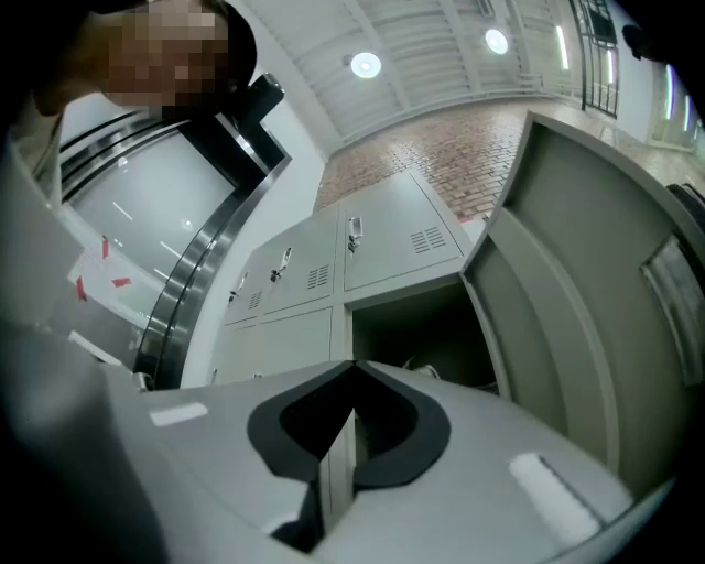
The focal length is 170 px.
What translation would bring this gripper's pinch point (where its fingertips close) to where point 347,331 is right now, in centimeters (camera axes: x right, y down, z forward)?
(-0.7, 5.1, 22.3)

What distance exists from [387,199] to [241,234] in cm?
83.6

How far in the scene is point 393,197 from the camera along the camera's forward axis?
47.9cm

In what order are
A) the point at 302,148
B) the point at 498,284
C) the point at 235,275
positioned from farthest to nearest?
the point at 302,148 > the point at 235,275 > the point at 498,284

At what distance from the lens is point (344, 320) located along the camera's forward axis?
33.6 cm

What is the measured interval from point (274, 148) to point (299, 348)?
76.78 inches

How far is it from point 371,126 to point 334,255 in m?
3.84

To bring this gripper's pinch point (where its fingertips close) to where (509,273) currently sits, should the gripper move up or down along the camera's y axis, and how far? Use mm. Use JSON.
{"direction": "up", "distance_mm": 61}

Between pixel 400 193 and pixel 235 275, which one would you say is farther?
pixel 235 275

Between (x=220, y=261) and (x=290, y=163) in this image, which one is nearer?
(x=220, y=261)

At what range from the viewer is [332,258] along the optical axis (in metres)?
0.46

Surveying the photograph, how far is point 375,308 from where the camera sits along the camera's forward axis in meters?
0.36

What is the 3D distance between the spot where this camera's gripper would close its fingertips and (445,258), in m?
0.28

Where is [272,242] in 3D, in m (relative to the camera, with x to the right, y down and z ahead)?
(-0.392, -0.179, 0.743)

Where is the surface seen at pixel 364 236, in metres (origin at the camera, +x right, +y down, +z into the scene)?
(0.027, -0.120, 0.445)

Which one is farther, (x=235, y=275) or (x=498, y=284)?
(x=235, y=275)

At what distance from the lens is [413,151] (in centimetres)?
147.4

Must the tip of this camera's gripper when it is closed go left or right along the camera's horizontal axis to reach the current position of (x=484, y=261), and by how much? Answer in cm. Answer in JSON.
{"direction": "right", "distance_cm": 20.6}

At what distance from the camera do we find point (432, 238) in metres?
0.34

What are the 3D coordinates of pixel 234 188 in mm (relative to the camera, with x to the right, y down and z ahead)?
(-963, -732, 1065)

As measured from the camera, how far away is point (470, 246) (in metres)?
0.28

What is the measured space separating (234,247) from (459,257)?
39.02 inches

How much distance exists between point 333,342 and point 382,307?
4.95 inches

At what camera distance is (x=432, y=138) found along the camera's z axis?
1480 mm

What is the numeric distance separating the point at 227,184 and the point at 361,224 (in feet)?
4.23

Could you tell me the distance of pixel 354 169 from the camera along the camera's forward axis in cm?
190.2

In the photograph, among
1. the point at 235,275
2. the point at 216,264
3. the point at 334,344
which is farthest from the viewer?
the point at 235,275
